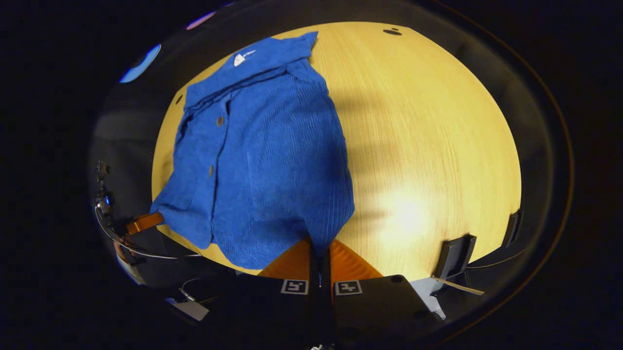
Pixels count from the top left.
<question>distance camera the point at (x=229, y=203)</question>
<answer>Maybe 8.7 inches.</answer>
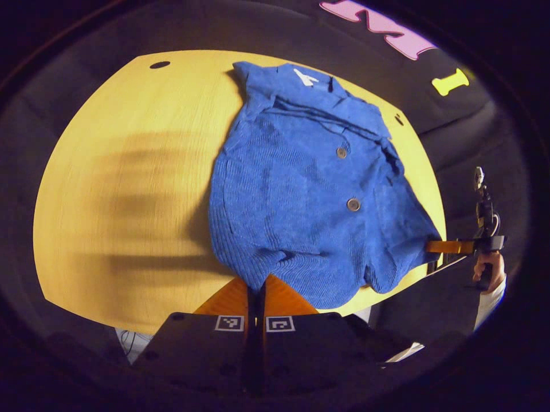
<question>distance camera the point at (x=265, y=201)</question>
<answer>Maybe 8.6 inches.</answer>
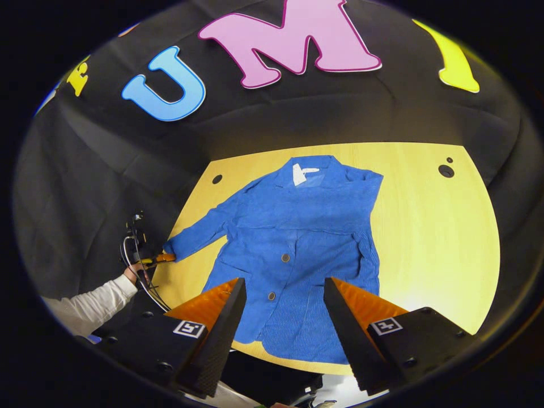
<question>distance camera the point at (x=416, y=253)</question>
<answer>Maybe 11.5 inches.</answer>
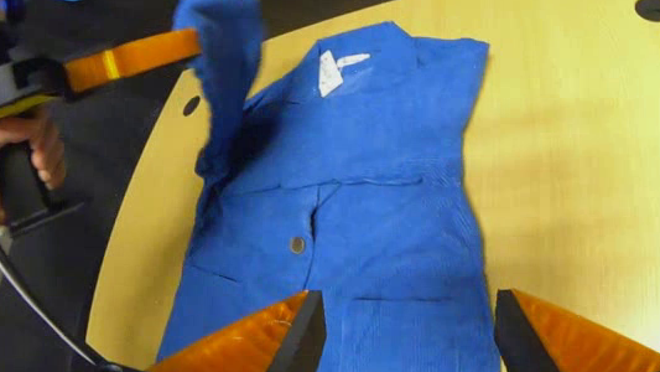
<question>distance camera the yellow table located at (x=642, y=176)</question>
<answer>Maybe 10.7 inches.</answer>
